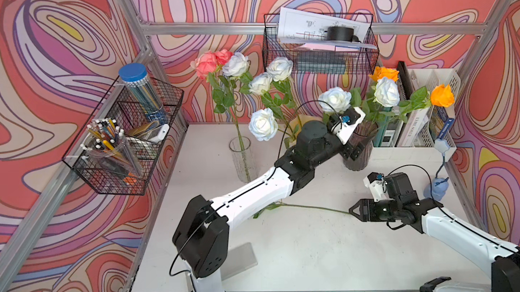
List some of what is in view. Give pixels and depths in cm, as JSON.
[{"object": "black tape roll", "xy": [340, 33], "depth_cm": 83.5}, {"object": "black wire side basket", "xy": [116, 151], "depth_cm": 62.8}, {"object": "blue lid pencil jar", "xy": [134, 75], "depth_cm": 70.4}, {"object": "clear pen cup", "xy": [106, 146], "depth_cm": 58.9}, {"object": "white paper sheets", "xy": [298, 27], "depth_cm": 87.4}]
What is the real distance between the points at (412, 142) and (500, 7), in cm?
51.1
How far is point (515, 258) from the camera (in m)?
0.453
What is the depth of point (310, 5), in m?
0.884
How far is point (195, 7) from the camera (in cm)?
87.8
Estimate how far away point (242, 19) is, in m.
0.915
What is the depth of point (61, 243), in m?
0.626
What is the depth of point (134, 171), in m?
0.706
